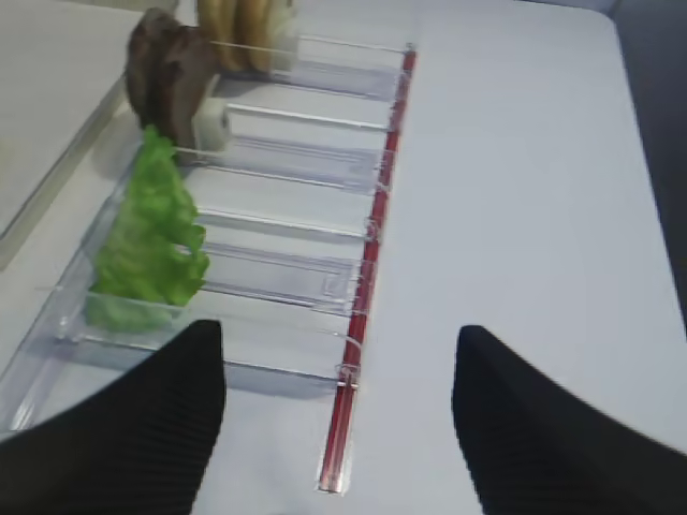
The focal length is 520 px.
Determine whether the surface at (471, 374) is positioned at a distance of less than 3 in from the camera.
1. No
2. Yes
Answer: 1.
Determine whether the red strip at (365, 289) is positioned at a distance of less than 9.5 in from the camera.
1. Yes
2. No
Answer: 2.
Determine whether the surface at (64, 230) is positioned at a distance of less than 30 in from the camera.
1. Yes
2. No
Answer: 1.
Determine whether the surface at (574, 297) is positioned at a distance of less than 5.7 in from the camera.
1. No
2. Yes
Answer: 1.
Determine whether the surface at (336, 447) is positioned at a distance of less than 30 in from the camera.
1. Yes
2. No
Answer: 1.
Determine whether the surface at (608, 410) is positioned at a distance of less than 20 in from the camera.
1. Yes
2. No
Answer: 1.
